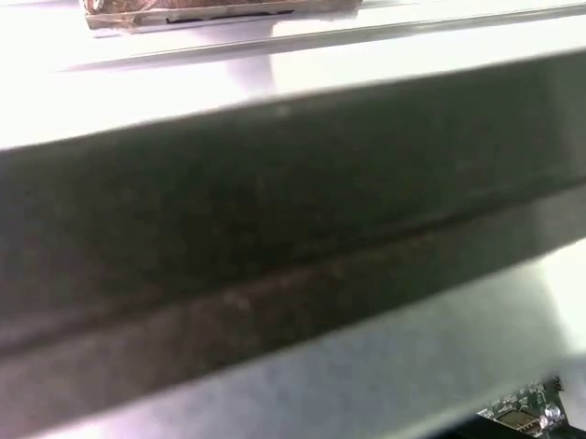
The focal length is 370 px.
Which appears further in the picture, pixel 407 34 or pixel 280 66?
pixel 407 34

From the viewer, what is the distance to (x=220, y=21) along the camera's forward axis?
21.0 centimetres

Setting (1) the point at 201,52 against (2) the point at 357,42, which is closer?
(1) the point at 201,52

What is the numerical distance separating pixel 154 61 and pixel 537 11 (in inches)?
10.64

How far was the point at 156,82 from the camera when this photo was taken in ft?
0.643

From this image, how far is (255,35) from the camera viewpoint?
21.4 centimetres

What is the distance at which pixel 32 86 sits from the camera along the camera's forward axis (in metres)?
0.181

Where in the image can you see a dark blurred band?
[274, 228]

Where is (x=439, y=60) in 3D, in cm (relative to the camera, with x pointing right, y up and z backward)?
(9.6, 10.4, -24.3)

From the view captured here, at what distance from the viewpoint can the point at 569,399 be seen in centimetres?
20.0

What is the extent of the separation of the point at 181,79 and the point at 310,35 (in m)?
0.082

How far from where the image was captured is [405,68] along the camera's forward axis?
0.235m

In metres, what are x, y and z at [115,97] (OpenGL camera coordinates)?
(-0.092, 0.063, -0.190)

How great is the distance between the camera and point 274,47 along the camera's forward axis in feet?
0.709

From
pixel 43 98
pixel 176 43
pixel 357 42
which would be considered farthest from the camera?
pixel 357 42

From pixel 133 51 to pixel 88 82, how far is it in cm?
2.8

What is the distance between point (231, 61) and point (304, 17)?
55mm

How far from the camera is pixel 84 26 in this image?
7.50 inches
